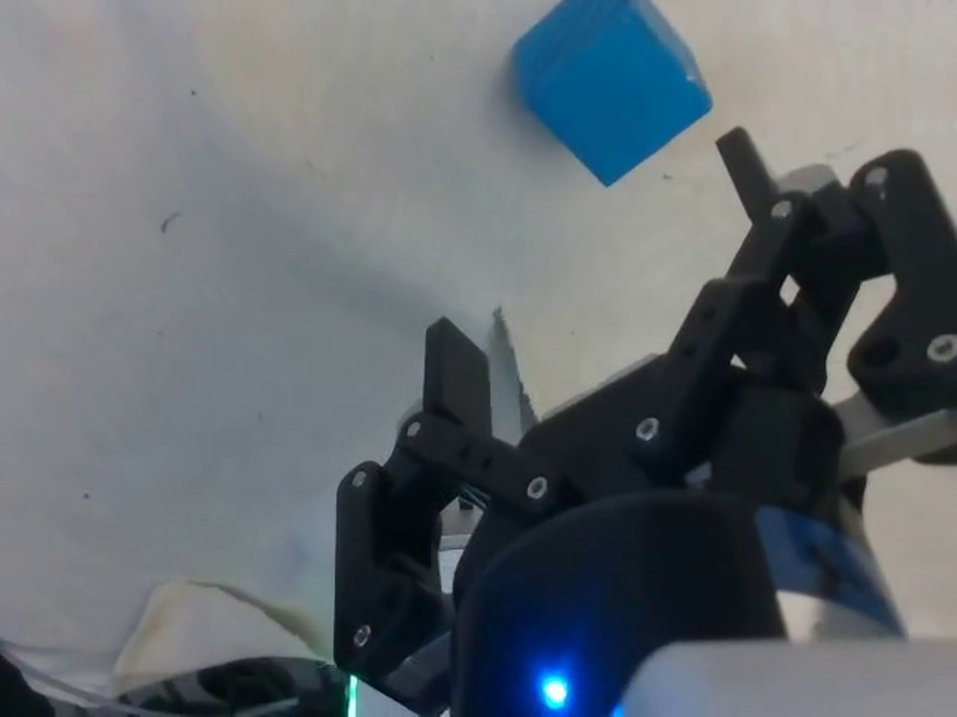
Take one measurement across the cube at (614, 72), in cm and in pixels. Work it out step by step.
Physical span ~ 5.7 cm
Endpoints: (546, 125), (671, 28)
Apparent span = sqrt((671 - 546)**2 + (125 - 28)**2) = 158 px
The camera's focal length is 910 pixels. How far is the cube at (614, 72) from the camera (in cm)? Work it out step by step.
Distance = focal length * physical span / apparent span = 910 * 5.7 / 158 = 32.8 cm
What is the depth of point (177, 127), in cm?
38.0
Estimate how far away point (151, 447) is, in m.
0.513
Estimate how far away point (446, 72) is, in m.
0.364
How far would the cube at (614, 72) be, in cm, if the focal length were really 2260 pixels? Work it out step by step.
Distance = focal length * physical span / apparent span = 2260 * 5.7 / 158 = 81.5 cm
